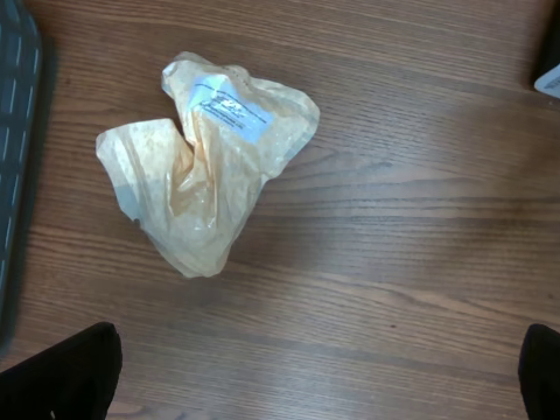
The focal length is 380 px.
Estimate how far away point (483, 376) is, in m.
0.40
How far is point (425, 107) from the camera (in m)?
0.37
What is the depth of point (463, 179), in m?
0.38
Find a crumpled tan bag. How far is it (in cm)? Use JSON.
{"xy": [203, 158], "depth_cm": 31.1}
